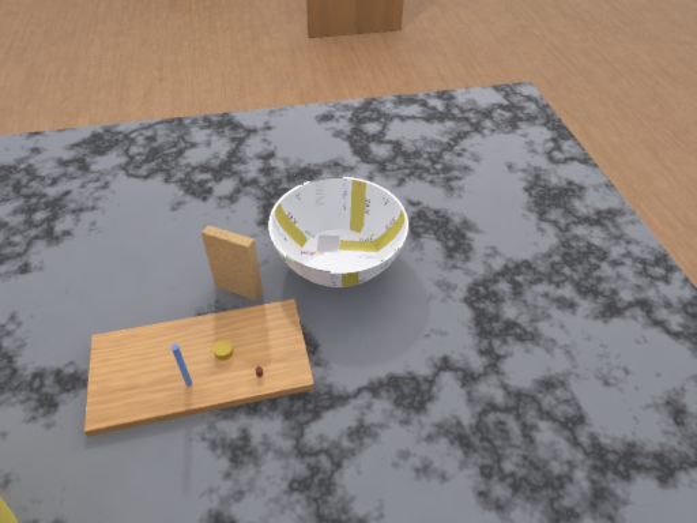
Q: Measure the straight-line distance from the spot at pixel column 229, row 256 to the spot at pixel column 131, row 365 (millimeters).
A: 145 millimeters
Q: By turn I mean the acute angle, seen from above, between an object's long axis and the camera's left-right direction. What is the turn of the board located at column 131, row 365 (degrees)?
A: 14°
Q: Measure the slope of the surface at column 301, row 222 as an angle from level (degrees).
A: 56°
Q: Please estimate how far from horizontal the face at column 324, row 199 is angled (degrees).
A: 64°
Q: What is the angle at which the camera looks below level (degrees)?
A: 47°
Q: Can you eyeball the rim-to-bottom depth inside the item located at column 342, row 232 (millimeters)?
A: 57 millimeters
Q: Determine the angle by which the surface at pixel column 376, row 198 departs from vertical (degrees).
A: 17°
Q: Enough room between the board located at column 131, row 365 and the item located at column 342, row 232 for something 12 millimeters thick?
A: yes
